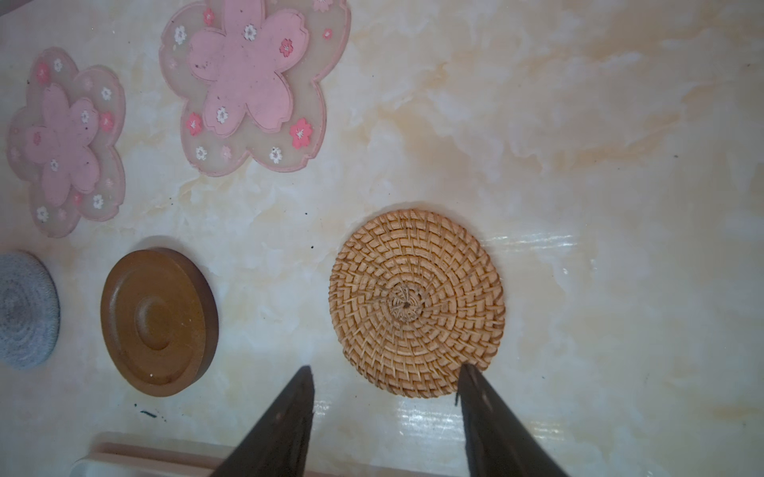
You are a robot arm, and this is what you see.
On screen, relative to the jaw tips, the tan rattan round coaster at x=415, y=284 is higher.
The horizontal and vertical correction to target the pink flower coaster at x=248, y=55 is 95mm to the left and 105mm up.
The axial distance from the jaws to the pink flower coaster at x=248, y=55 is 160mm.
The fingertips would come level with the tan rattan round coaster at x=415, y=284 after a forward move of 69mm.
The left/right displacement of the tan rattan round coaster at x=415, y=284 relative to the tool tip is 20mm to the right.
